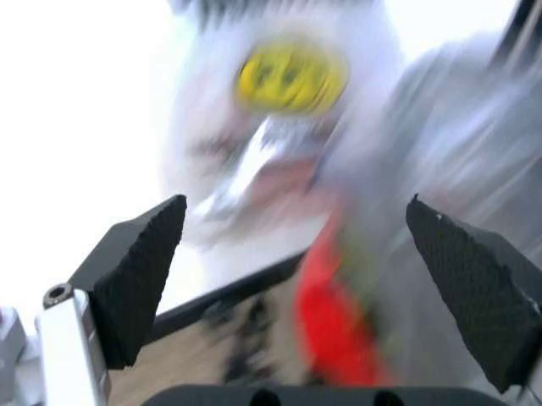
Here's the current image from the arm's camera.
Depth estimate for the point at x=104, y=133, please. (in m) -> 0.330 m
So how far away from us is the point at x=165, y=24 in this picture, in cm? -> 26.7 cm
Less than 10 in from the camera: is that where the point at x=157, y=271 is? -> yes
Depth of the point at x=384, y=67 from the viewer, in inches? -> 14.4 in
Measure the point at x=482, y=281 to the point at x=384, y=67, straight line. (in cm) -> 33.3 cm
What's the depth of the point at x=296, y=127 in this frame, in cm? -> 36.9 cm
